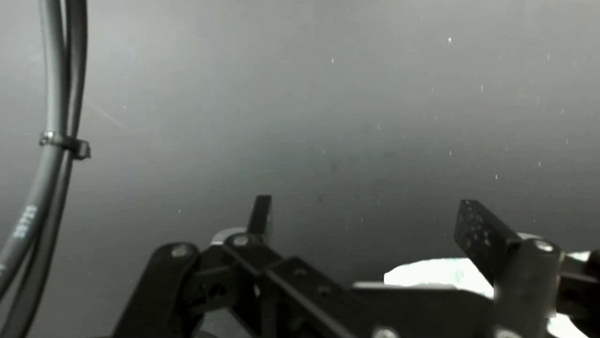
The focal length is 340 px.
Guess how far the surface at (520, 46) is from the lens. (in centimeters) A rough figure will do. 36 cm
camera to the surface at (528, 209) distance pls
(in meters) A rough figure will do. 0.38 m
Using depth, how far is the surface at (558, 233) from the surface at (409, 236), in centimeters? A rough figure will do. 16 cm
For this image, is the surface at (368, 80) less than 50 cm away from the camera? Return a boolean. true
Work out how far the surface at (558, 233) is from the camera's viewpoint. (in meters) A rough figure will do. 0.38 m
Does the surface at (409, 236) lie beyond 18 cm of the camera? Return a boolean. true
